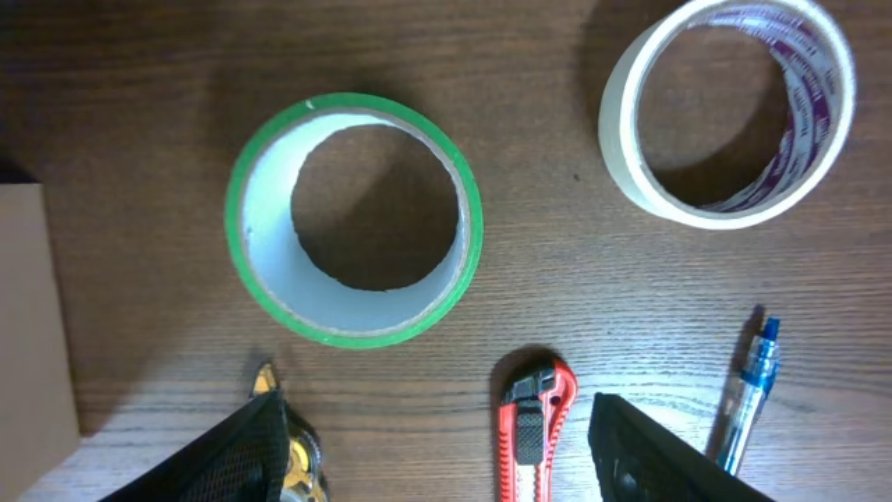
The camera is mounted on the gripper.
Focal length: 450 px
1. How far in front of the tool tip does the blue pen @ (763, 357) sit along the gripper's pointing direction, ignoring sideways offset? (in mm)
The blue pen @ (763, 357): 101 mm.
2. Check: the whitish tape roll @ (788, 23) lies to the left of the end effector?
No
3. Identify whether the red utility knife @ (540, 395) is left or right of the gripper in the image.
Right, no doubt.
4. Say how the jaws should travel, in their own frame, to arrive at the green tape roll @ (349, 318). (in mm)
The hand-frame displacement from the fingertips to the green tape roll @ (349, 318) is 37 mm left, 26 mm down and 77 mm forward.
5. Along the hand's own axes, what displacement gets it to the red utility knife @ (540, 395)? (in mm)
Measured from the fingertips in the gripper's own frame, the red utility knife @ (540, 395) lies 46 mm right, 81 mm down and 95 mm forward.
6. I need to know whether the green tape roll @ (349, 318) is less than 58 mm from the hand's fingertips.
No
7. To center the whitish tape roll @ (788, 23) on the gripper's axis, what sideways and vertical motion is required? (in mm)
It's 132 mm right and 79 mm up in the gripper's frame.
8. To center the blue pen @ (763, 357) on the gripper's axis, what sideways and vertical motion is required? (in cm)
In the tool frame, pointing the fingers straight at the blue pen @ (763, 357) calls for a shift of 15 cm right and 6 cm down.
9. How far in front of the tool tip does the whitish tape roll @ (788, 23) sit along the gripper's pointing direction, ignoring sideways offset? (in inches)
About 5 in along the axis.
